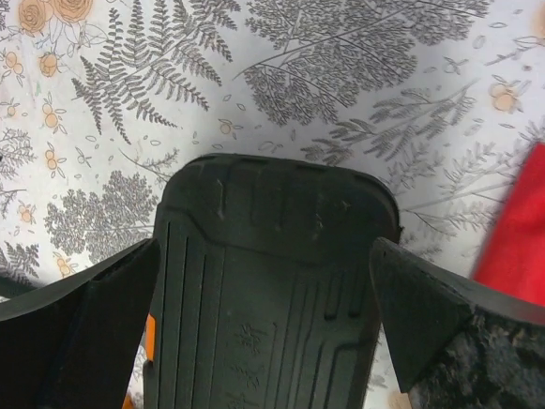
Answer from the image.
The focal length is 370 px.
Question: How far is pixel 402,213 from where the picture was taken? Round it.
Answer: roughly 24 centimetres

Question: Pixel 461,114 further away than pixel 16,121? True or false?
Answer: false

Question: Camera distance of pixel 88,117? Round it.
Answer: roughly 29 centimetres

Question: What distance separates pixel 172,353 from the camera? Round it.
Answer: roughly 23 centimetres

